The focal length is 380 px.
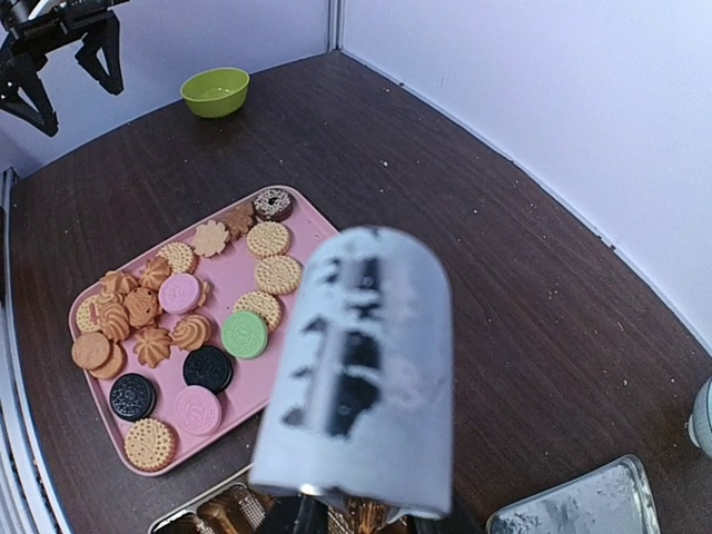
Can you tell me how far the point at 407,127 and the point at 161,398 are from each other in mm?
499

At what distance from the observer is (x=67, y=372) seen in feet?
0.97

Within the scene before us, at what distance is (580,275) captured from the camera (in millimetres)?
419

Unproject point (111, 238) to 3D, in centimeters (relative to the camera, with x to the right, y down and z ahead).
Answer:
(-31.0, -3.2, 39.7)

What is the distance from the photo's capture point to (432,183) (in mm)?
488

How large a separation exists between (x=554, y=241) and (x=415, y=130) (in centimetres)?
26.9

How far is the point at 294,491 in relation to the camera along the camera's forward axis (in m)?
0.06

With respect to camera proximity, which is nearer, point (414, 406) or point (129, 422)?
point (414, 406)

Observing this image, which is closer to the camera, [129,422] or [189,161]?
[129,422]

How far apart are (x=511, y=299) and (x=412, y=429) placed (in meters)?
0.36

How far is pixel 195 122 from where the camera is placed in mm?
541

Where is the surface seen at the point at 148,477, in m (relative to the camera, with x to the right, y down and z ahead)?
(-0.185, 0.185, 0.256)

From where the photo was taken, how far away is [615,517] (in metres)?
0.25

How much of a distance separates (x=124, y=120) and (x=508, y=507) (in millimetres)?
799

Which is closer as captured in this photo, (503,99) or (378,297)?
(378,297)

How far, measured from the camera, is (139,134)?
521mm

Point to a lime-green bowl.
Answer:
(216, 91)

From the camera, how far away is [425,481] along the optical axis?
6.4 cm
